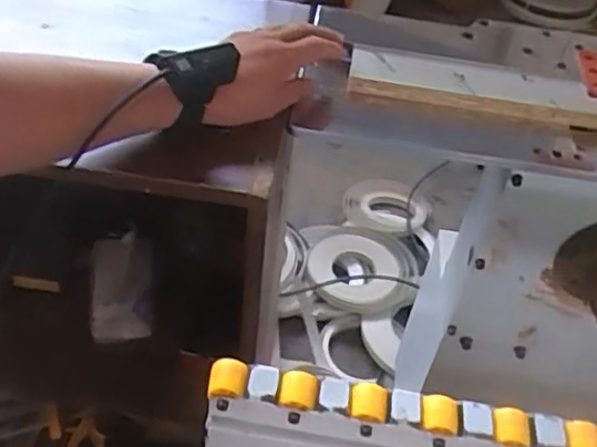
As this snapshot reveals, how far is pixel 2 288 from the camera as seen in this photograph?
1.050 metres

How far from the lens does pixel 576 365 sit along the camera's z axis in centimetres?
95.2

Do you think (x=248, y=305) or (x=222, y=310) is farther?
(x=222, y=310)

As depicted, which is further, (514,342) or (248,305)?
(514,342)

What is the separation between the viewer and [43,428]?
1.291m

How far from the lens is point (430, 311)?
1.559m

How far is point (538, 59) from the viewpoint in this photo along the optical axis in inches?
32.45

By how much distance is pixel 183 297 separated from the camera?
1010mm

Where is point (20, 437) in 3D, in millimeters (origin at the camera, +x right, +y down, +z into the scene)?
(-511, 394, 1283)

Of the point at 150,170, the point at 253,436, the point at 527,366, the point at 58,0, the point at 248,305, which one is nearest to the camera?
the point at 253,436

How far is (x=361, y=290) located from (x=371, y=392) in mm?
1102

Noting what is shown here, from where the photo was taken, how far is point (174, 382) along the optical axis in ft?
3.263

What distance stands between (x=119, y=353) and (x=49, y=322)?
0.120m

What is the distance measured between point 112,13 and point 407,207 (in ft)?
3.931

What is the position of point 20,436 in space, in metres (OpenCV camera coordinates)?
(-0.511, 0.392, 1.283)

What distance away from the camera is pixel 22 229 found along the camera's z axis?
1093 mm

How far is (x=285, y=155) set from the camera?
864 millimetres

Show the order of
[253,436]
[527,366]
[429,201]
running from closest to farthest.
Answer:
[253,436], [527,366], [429,201]

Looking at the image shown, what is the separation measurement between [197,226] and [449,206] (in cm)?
109.7

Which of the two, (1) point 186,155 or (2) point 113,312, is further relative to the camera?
(2) point 113,312

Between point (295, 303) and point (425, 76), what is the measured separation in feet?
2.978

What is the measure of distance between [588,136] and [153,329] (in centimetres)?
63.1

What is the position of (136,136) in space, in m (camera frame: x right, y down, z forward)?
(-0.149, -0.080, 0.645)
